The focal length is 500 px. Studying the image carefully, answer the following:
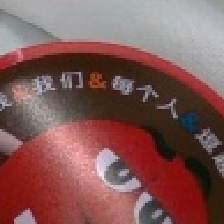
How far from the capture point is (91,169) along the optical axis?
8.1cm

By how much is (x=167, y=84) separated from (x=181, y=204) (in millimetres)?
20

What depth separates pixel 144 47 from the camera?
18.8cm

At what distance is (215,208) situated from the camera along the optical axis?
8.3 cm

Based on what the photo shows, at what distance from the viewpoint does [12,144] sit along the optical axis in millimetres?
81

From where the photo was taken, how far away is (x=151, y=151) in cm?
8.4

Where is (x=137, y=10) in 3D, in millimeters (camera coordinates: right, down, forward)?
(8, -35, 186)

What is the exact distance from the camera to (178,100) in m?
0.087

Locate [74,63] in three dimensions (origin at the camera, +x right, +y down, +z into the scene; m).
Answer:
(-0.007, -0.008, 0.086)

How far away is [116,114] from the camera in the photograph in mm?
85

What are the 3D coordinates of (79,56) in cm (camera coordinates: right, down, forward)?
(-0.6, -0.9, 8.6)

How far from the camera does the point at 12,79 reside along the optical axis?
3.29 inches

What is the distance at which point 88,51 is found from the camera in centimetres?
8.6
